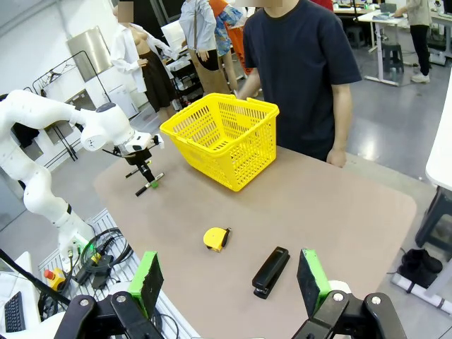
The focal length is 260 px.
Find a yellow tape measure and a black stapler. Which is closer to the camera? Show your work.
Yellow tape measure: at (215, 239), depth ≈ 64.4 cm
Black stapler: at (272, 272), depth ≈ 51.1 cm
Comparison: 51.1 < 64.4
Closer: black stapler
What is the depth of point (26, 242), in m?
2.54
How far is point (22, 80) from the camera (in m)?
3.00
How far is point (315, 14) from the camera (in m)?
0.66
